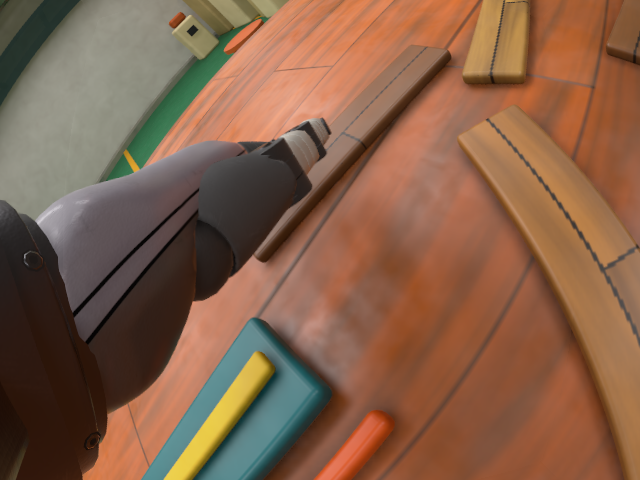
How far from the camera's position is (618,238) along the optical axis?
106 millimetres

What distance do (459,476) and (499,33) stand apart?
306mm

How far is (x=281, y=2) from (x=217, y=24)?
8.235 feet

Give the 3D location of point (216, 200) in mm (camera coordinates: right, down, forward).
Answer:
(-26, -10, 80)

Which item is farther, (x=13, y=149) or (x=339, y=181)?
(x=13, y=149)

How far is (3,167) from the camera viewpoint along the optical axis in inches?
165.08

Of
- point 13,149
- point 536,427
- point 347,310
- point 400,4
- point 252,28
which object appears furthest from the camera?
point 13,149

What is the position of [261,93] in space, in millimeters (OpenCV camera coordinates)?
(-83, -207, 427)

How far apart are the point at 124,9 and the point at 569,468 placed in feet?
25.053

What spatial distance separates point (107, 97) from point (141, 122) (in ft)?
3.092

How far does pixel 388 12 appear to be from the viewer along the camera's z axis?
0.347 meters

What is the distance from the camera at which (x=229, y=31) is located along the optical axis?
5587 millimetres

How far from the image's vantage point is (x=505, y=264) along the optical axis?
0.147m

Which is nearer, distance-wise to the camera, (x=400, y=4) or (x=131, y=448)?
(x=131, y=448)

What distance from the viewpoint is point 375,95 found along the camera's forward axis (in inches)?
10.01

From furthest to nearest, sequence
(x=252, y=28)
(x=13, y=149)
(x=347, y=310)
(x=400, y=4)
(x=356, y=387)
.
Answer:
(x=13, y=149) > (x=252, y=28) > (x=400, y=4) > (x=347, y=310) > (x=356, y=387)

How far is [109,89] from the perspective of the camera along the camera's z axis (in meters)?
5.126

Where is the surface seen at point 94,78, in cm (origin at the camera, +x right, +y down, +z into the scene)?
(-444.6, -318.4, 483.5)

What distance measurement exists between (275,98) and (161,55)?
705.6cm

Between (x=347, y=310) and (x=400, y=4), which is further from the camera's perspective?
(x=400, y=4)

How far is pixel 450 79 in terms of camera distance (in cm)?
22.9

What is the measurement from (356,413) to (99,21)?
24.518ft

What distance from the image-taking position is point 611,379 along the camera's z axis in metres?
0.086
